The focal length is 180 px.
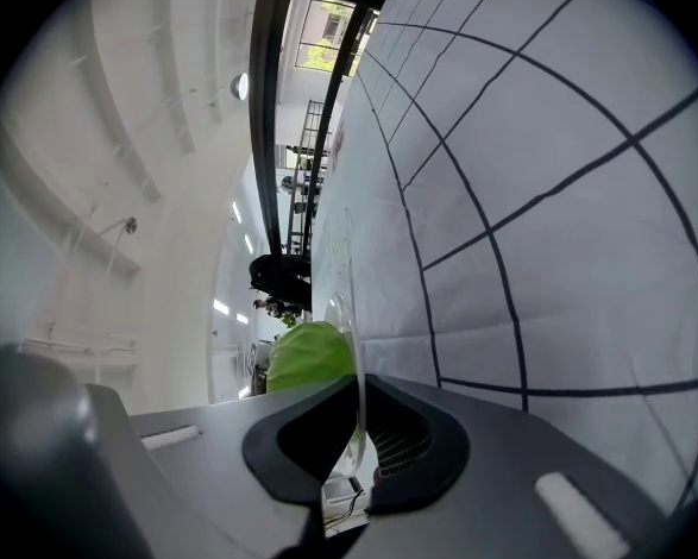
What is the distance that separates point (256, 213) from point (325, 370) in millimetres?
5825

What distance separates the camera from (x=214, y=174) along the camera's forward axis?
2.90 m

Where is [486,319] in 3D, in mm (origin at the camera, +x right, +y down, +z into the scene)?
(58, 16, 63)

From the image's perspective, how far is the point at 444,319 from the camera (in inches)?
3.45

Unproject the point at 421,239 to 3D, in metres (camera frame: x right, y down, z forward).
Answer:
(0.046, -0.026, 0.109)

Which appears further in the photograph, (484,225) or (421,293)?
(421,293)

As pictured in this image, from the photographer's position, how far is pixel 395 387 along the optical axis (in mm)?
83

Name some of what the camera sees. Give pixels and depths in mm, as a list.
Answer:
- vegetable [302, 356]: 117 mm

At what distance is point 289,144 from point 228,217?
2.59 metres

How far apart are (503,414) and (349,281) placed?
23.6 cm

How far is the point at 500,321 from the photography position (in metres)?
0.06

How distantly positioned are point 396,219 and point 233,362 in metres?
5.27

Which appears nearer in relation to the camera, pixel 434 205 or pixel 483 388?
pixel 483 388

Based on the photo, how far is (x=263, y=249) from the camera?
16.622ft

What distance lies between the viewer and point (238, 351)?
4165 millimetres

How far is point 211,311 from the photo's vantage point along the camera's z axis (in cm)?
244.8

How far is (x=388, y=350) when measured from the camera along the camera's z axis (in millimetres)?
145

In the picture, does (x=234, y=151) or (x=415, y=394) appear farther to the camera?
(x=234, y=151)
